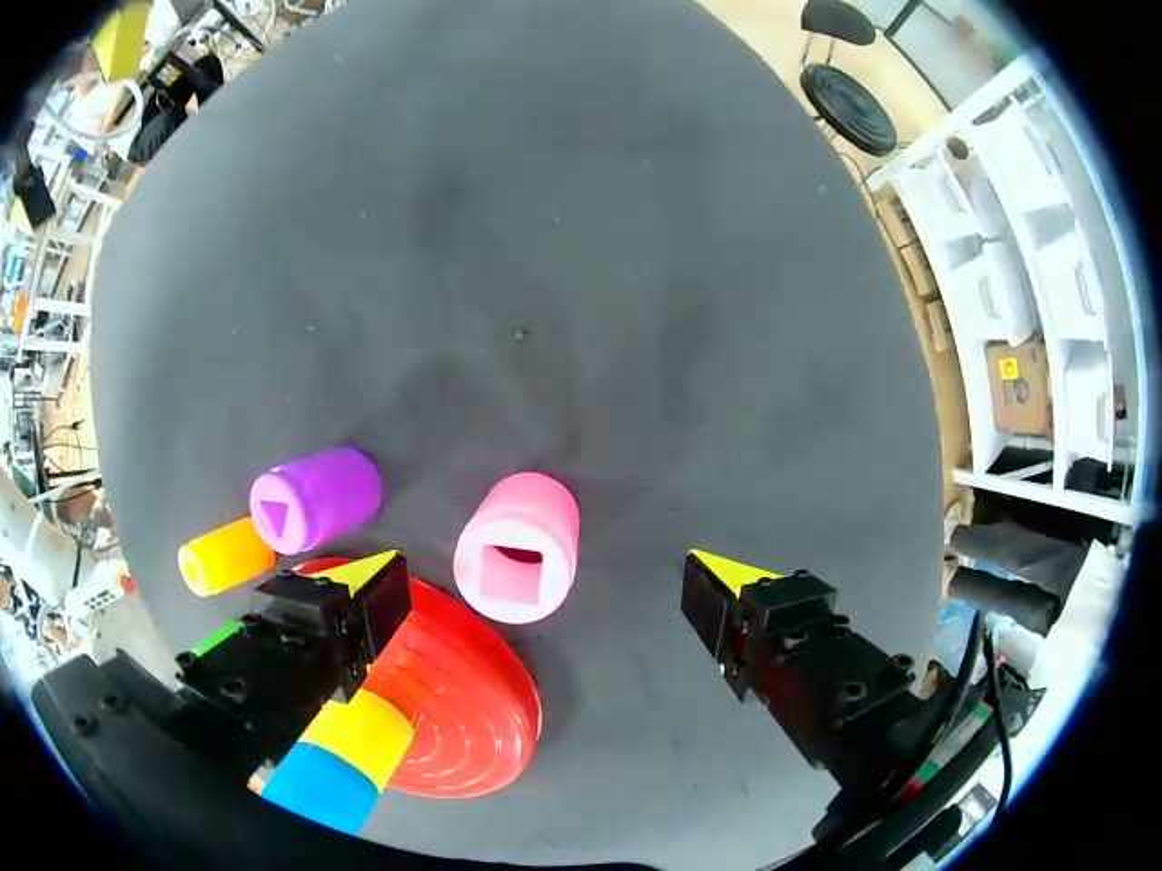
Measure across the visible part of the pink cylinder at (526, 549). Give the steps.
Real size ≈ 3.1 cm
Edges: (466, 529), (576, 566)
Size in pixels = √((576 - 466)² + (566 - 529)²) = 116 px
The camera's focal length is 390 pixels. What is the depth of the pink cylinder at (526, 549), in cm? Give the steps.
Depth = focal length · real size / size in pixels = 390 · 3.1 / 116 = 10.4 cm
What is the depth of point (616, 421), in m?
0.147
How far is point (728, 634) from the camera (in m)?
0.072
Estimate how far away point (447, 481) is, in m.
0.151
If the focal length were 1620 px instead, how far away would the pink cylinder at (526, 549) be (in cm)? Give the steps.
Depth = focal length · real size / size in pixels = 1620 · 3.1 / 116 = 43.3 cm
